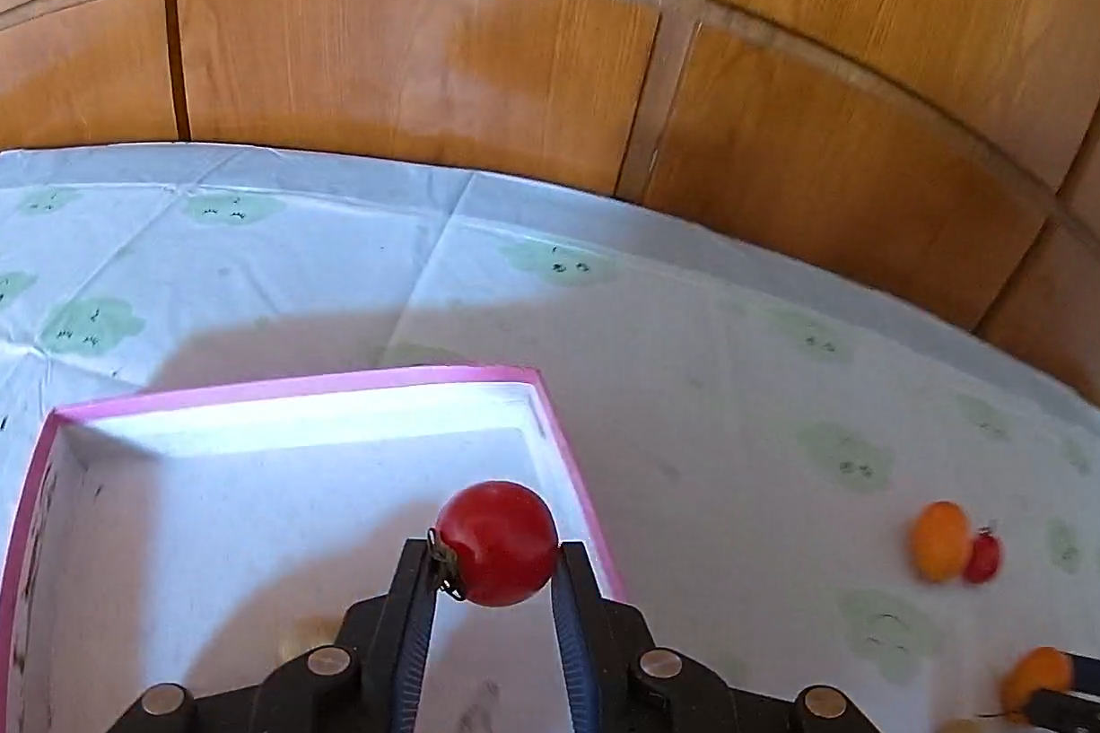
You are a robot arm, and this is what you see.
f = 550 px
Prompt: If the camera had to dodge the pale round fruit near (308, 633), which way should it dodge, left or right?
Response: right

Prompt: If someone named the wrong side of the red tomato near (493, 532) for the pale round fruit near (308, 633) from the camera's view, which side would a correction say: right or left?
Response: left

